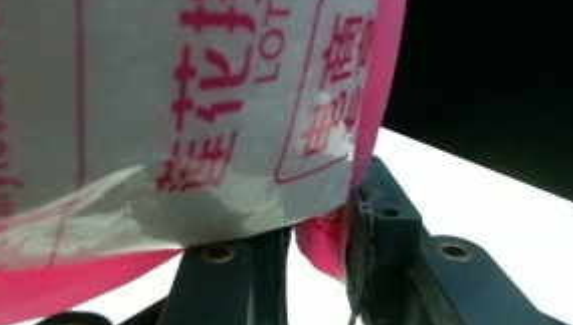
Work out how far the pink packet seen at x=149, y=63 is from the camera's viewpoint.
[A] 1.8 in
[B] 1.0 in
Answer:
[A] 1.8 in
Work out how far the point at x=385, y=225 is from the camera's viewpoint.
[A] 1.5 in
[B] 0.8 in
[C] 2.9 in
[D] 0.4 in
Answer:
[C] 2.9 in
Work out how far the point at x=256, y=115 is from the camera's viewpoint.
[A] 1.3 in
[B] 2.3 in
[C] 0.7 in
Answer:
[B] 2.3 in
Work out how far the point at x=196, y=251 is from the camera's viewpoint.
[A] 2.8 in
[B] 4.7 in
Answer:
[A] 2.8 in
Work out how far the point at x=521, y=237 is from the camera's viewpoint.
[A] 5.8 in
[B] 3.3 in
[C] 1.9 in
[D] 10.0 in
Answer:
[D] 10.0 in
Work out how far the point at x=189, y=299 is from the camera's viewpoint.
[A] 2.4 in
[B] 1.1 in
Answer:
[A] 2.4 in
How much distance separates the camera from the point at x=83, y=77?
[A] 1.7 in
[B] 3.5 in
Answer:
[A] 1.7 in
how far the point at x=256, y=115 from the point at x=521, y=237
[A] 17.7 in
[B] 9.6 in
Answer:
[B] 9.6 in
